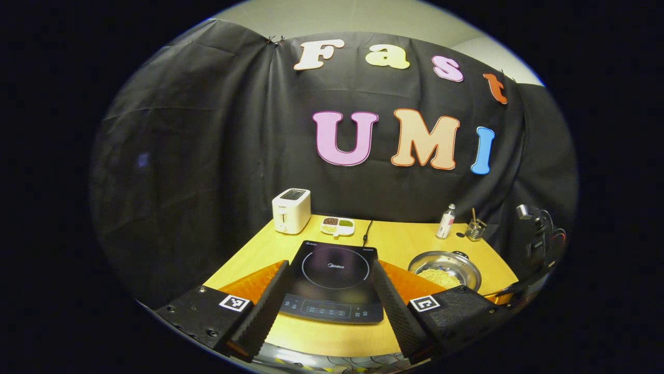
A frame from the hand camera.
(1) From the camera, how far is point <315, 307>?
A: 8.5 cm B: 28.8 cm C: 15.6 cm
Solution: B
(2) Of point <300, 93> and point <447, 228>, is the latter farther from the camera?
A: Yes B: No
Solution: B
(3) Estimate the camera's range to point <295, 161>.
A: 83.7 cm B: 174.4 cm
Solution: A
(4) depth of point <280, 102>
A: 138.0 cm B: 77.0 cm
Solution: B
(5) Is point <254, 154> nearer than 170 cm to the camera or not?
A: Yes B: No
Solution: A
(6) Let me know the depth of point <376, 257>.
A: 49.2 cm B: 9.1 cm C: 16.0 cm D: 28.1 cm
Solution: A
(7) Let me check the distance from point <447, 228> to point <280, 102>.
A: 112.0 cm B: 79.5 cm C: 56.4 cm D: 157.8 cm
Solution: A
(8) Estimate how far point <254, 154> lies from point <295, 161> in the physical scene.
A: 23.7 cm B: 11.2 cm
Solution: A
